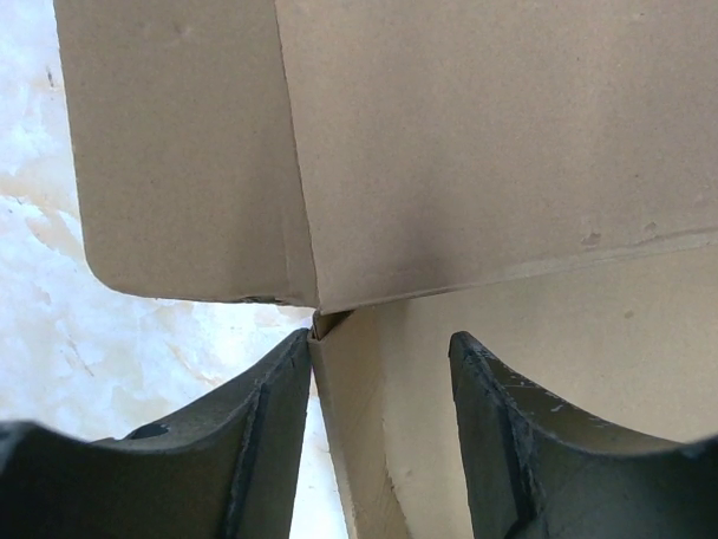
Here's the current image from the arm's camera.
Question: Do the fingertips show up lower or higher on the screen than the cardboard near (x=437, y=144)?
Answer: In the picture, the fingertips appear lower than the cardboard near (x=437, y=144).

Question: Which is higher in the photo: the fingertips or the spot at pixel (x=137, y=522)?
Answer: In the photo, the fingertips appear higher than the spot at pixel (x=137, y=522).

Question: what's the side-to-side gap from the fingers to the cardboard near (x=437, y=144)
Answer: Roughly 1.2cm to the right for the cardboard near (x=437, y=144).

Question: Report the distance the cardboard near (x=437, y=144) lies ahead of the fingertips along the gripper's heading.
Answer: The cardboard near (x=437, y=144) is 2.0cm ahead.

